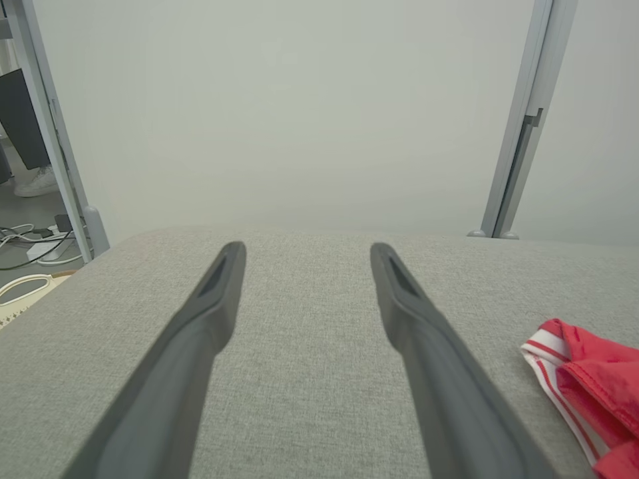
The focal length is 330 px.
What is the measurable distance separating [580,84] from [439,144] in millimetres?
267

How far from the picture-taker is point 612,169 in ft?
2.116

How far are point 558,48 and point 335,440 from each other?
722mm

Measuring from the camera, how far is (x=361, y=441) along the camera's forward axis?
0.198 m

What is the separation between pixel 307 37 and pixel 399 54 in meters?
0.177

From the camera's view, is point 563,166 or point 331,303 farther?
point 563,166

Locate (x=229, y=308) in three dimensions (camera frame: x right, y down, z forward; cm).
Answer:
(-2.3, 1.8, 8.3)

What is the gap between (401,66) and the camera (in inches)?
23.98

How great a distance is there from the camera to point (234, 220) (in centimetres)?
82.3

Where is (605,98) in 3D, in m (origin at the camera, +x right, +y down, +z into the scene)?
(0.535, -0.264, 0.586)

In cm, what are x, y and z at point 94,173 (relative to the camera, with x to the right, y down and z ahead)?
(-57.8, -16.8, 81.4)

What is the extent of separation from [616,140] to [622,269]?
0.414 m

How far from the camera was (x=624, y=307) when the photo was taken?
297mm

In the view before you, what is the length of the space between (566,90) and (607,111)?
9.3cm

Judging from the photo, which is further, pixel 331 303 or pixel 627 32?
pixel 627 32

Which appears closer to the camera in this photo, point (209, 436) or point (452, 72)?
point (209, 436)

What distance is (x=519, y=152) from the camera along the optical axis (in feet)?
2.200

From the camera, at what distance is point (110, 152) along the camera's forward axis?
77.8 centimetres

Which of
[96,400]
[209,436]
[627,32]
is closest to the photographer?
[209,436]

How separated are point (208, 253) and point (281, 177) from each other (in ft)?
1.253

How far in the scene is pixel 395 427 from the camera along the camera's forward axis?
205 millimetres

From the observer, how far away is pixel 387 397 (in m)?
0.223

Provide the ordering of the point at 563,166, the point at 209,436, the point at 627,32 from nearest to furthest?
the point at 209,436
the point at 627,32
the point at 563,166
